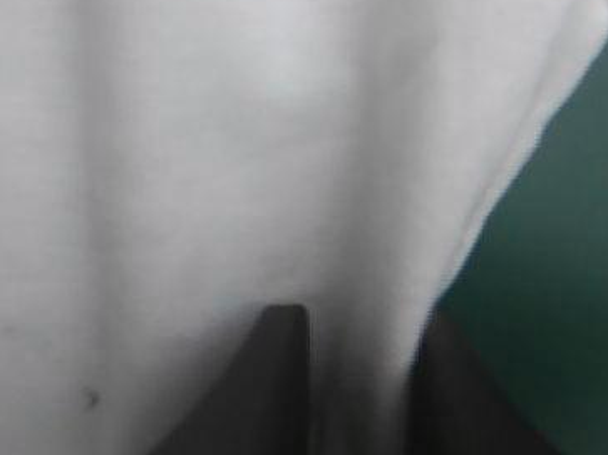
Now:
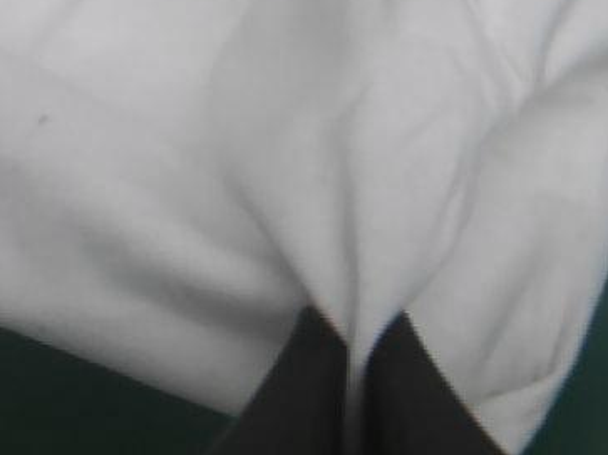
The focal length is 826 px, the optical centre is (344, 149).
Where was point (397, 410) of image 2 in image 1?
on the gripper
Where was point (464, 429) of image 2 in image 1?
on the gripper
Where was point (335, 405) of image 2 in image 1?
on the gripper
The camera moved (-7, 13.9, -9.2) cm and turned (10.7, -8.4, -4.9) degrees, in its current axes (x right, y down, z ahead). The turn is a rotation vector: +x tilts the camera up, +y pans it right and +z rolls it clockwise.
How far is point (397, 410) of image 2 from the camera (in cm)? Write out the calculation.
In image 1: it moves with the camera, so can't triangulate
Estimated depth ≈ 8.9 cm
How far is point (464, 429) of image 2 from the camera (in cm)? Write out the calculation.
In image 1: it moves with the camera, so can't triangulate
Estimated depth ≈ 8.6 cm
